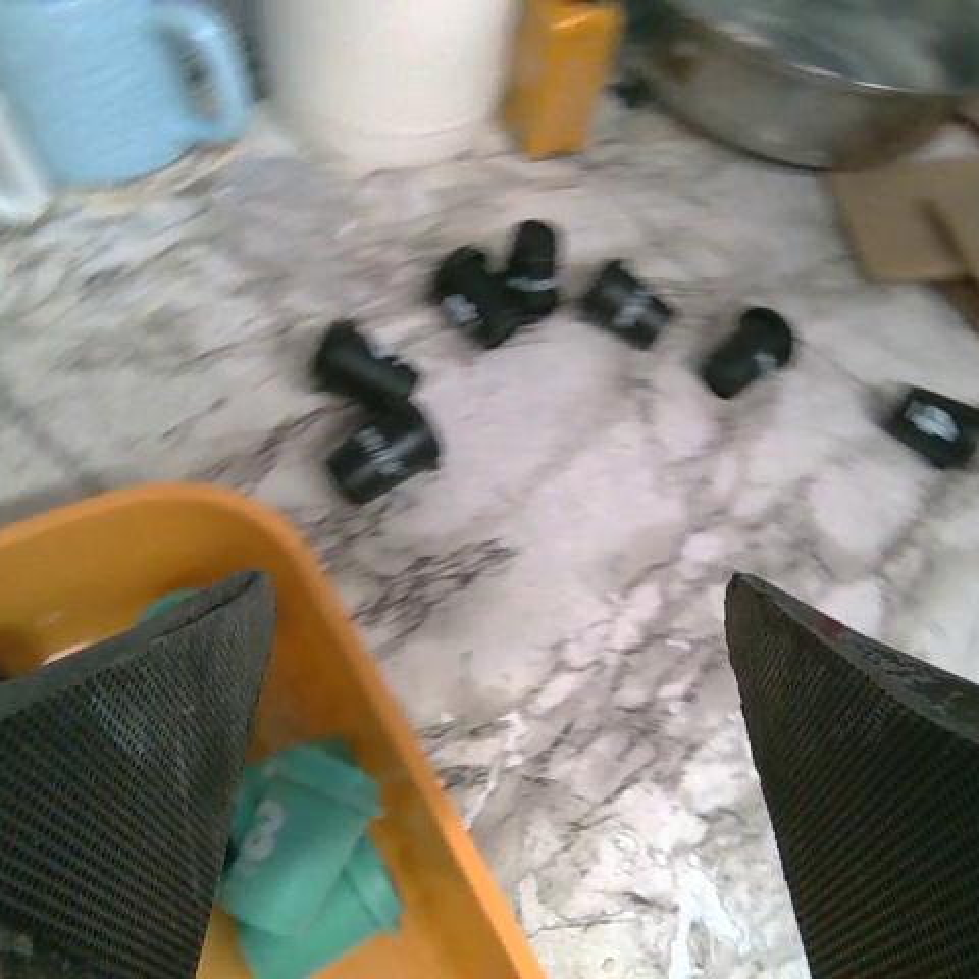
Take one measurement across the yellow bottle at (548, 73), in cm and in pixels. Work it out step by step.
True span ≈ 5.0 cm
Edges: (515, 66), (603, 85)
Apparent span = √((603 - 515)² + (85 - 66)²) = 90 px
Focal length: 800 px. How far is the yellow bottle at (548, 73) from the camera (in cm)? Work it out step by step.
Distance = focal length × true span / apparent span = 800 × 5.0 / 90 = 44.4 cm
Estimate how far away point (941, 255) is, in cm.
45.9
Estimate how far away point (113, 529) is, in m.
0.249
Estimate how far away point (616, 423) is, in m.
0.378
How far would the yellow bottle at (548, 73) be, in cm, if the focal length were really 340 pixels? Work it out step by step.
Distance = focal length × true span / apparent span = 340 × 5.0 / 90 = 18.9 cm
